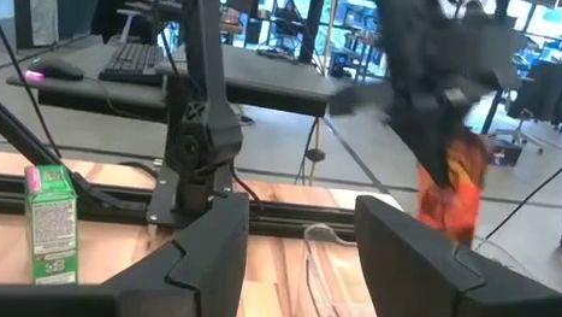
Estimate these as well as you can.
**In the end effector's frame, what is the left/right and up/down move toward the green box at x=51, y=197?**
Left: 22.4 centimetres, down: 12.5 centimetres.

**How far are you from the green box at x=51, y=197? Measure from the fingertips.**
Approximately 34.5 centimetres.

